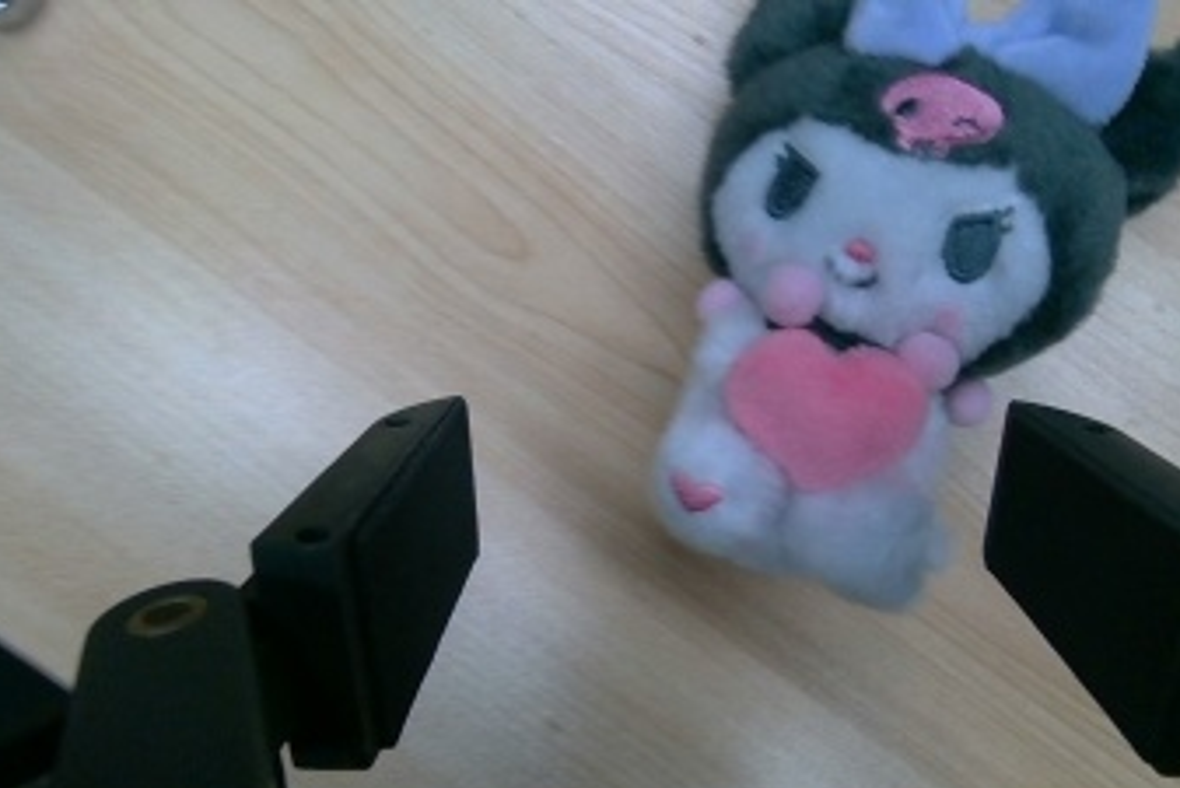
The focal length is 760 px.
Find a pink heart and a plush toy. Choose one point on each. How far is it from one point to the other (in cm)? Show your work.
Pink heart: at (824, 408), depth ≈ 11.8 cm
Plush toy: at (943, 148), depth ≈ 12.2 cm
Difference across the image ≈ 4.6 cm
Depth difference = 12.2 - 11.8 = 0.4 cm
Distance = sqrt(difference across the image^2 + depth difference^2) = sqrt(4.6^2 + 0.4^2) = 4.6 cm
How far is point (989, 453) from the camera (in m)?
0.169
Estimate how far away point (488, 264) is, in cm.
16.7
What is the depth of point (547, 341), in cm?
16.7
